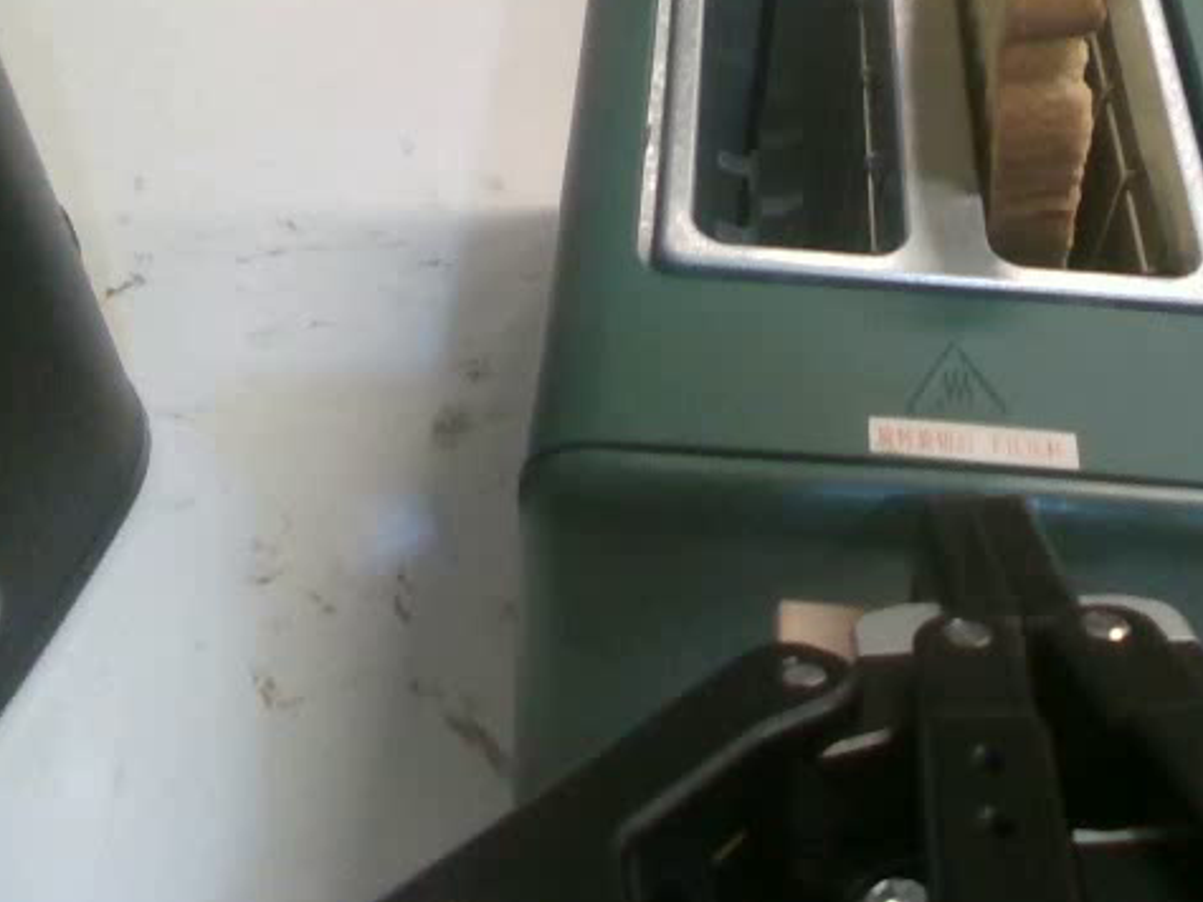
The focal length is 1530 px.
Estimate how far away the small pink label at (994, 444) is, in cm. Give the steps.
True size ≈ 3.0 cm
Opposite edges: (870, 434), (1077, 452)
Size in the image = √((1077 - 870)² + (452 - 434)²) = 208 px
Depth = focal length · true size / size in the image = 1530 · 3.0 / 208 = 22.1 cm
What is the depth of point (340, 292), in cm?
43.9
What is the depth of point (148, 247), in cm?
44.4
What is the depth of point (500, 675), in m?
0.363
